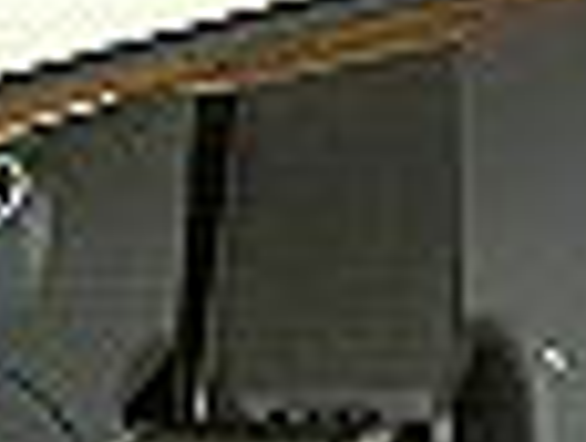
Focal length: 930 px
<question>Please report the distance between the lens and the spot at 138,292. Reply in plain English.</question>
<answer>61.9 cm, roughly.</answer>
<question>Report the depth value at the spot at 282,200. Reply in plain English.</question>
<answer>Roughly 62.5 cm from the viewpoint.</answer>
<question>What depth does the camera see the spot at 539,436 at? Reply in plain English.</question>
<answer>I'd estimate 45.8 cm.</answer>
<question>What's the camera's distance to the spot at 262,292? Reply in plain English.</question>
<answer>About 60.8 cm.</answer>
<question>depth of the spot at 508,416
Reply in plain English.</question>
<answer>About 46.8 cm.</answer>
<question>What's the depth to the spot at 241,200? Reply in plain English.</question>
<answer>Somewhere near 64.3 cm.</answer>
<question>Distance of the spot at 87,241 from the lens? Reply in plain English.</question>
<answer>Around 65.6 cm.</answer>
